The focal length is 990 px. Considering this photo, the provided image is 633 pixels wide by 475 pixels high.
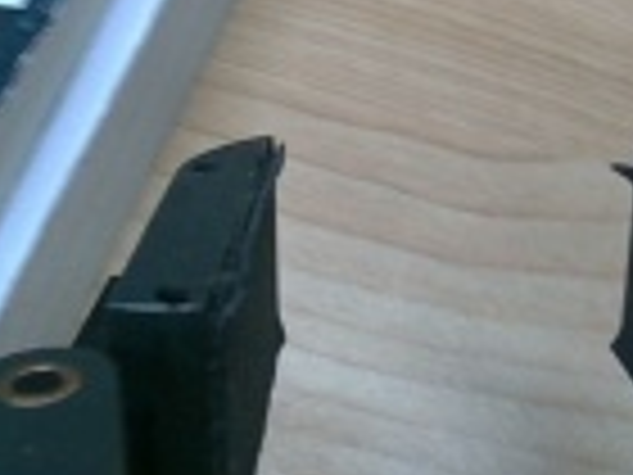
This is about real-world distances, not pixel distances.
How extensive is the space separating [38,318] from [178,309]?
0.205ft

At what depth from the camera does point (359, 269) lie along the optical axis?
14.1 centimetres

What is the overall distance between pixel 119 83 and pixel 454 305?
0.181ft

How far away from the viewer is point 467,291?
138 mm

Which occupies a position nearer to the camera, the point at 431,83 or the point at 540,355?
the point at 540,355

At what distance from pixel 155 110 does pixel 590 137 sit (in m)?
0.066

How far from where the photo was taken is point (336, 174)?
5.85 inches

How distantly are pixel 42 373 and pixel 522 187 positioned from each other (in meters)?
0.090

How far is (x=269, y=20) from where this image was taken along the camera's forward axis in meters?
0.164

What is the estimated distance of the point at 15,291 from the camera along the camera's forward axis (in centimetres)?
12.1

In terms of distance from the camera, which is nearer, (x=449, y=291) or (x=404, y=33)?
(x=449, y=291)

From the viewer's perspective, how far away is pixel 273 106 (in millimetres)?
156

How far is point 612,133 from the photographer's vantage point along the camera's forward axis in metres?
0.149

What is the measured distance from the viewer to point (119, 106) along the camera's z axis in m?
0.135

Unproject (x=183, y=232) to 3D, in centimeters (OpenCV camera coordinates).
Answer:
(-1.1, -0.1, 8.4)

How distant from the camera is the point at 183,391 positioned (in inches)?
2.86

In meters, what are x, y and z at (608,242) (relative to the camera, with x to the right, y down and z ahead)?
(0.042, 0.001, 0.140)

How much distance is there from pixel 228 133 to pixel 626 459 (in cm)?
7.5

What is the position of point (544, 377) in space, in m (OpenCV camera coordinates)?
(0.030, 0.018, 0.131)

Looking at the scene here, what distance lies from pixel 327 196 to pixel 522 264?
3.0 centimetres
